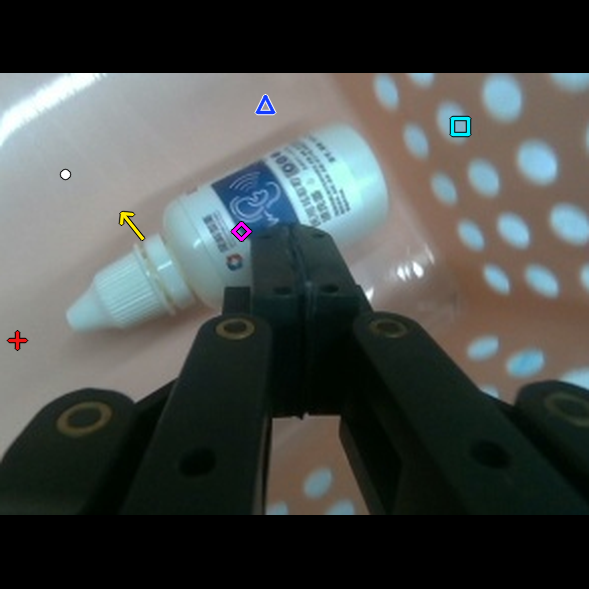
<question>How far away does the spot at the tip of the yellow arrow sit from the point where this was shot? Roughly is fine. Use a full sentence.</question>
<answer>Looking through the camera, the spot at the tip of the yellow arrow is about 5 inches away.</answer>
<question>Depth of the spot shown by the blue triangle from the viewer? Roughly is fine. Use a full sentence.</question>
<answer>Judging by eye, the spot shown by the blue triangle is 5 inches from the camera.</answer>
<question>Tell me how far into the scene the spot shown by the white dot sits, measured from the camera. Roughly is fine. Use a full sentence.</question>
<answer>From where the picture was taken, the spot shown by the white dot is about 5 inches away.</answer>
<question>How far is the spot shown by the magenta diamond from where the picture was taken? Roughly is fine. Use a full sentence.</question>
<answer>The camera sees the spot shown by the magenta diamond at a depth of 4 inches.</answer>
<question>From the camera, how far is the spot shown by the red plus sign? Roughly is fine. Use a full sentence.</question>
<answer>The depth of the spot shown by the red plus sign is 5 inches.</answer>
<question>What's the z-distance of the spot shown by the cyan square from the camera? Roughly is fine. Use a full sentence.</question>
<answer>The image puts the spot shown by the cyan square at a depth of 4 inches.</answer>
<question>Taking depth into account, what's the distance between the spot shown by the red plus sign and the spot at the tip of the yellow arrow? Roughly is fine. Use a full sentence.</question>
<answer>The spot shown by the red plus sign and the spot at the tip of the yellow arrow are 2 inches apart.</answer>
